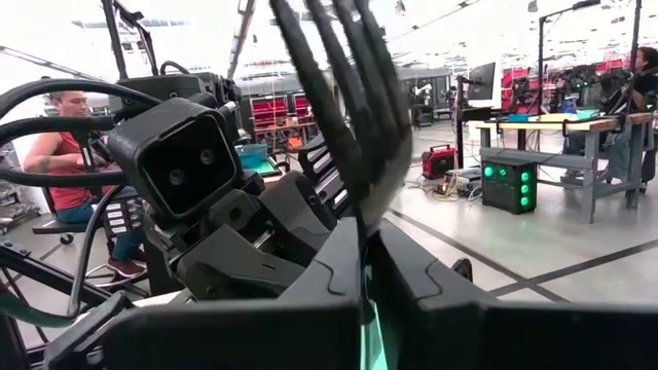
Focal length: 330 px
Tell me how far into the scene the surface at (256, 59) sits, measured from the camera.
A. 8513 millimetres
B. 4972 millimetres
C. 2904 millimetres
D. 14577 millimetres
B
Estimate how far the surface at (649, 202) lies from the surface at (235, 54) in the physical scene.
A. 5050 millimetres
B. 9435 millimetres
A
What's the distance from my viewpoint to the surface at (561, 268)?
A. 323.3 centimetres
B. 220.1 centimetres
B
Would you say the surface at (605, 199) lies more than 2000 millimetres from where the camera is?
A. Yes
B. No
A
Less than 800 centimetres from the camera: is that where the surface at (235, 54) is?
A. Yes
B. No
A
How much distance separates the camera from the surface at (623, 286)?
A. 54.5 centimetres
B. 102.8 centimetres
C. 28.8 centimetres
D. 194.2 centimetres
D
